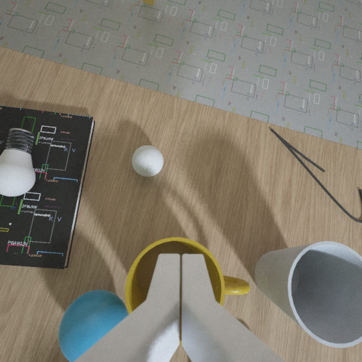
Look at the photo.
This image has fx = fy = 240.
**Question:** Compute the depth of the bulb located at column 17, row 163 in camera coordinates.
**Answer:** 25.3 centimeters

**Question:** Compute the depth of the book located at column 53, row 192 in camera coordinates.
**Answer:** 28.6 centimeters

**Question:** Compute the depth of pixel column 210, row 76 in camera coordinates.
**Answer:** 124.7 centimeters

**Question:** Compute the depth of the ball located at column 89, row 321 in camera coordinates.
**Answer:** 21.3 centimeters

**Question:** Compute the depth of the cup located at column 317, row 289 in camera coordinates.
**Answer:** 27.1 centimeters

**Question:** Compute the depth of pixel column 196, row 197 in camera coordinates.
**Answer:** 31.7 centimeters

